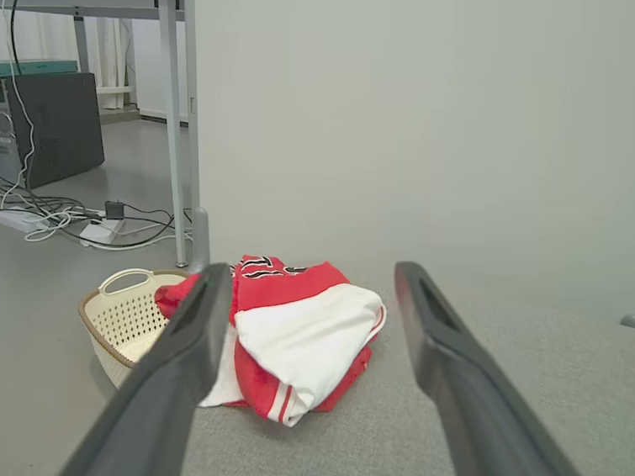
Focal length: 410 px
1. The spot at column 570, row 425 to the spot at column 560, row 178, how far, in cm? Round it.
53 cm
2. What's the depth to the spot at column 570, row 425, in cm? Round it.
Close to 30 cm.
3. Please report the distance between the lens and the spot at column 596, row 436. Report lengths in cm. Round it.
29 cm from the camera.
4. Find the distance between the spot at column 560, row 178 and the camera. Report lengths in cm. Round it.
Close to 71 cm.
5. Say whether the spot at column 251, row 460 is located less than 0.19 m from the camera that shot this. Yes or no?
No
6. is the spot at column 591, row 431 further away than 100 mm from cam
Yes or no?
Yes
